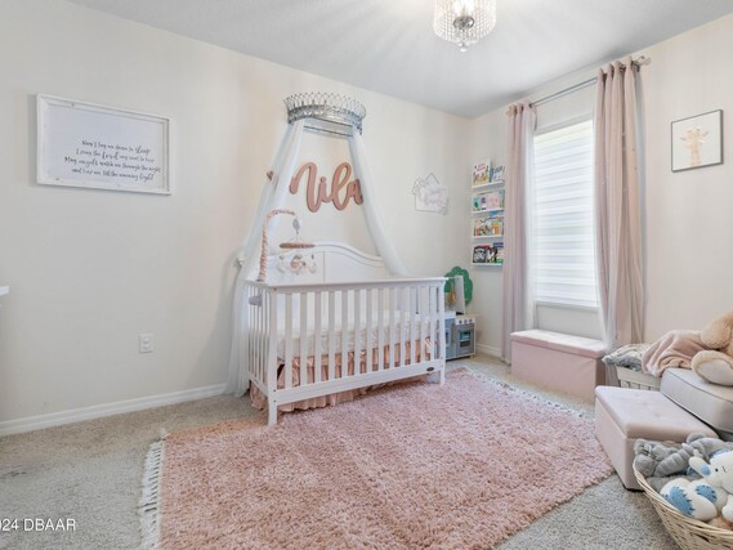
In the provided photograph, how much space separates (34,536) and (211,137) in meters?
2.27

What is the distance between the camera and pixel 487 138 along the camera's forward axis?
3728mm

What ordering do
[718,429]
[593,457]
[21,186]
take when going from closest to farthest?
1. [718,429]
2. [593,457]
3. [21,186]

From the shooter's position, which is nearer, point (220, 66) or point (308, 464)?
point (308, 464)

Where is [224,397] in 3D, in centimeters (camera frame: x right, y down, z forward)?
(-97, 84, 267)

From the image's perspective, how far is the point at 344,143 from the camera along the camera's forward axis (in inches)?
128

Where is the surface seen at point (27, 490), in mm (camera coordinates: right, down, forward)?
(-1367, 871, 1613)

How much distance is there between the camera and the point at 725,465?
1137 millimetres

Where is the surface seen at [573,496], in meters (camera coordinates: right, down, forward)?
(0.83, 0.88, 1.48)

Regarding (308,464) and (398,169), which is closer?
(308,464)

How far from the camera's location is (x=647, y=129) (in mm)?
2534

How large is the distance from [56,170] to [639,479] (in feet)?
10.4

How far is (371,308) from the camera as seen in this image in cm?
253

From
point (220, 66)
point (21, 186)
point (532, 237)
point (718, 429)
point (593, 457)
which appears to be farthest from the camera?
point (532, 237)

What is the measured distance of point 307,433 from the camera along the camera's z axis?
6.81ft

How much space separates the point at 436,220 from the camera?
380 centimetres

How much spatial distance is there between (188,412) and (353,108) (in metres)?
2.42

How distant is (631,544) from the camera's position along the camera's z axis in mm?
1237

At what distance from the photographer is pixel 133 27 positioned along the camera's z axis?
95.7 inches

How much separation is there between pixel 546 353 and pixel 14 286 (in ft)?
11.0

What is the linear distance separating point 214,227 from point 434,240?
2.06m

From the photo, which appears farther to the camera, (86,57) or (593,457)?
(86,57)

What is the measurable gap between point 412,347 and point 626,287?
1.53 meters
